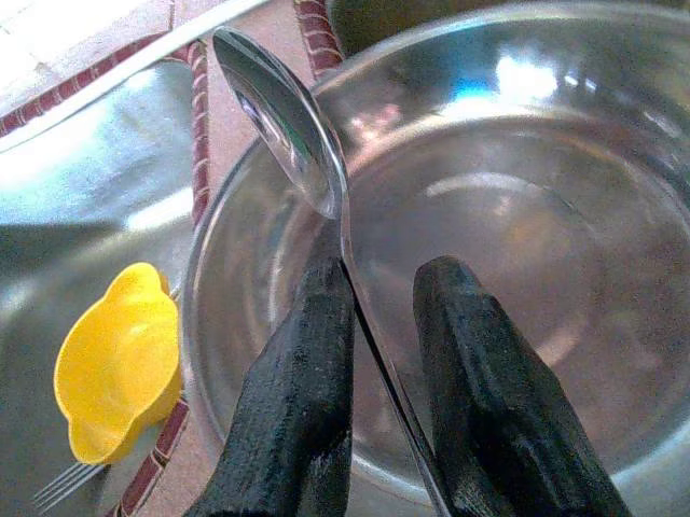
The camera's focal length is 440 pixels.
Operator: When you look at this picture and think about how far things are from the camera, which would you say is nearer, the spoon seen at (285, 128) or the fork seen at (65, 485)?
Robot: the spoon
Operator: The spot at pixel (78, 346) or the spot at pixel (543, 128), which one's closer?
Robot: the spot at pixel (543, 128)
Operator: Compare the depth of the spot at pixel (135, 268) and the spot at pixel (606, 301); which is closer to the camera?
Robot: the spot at pixel (606, 301)
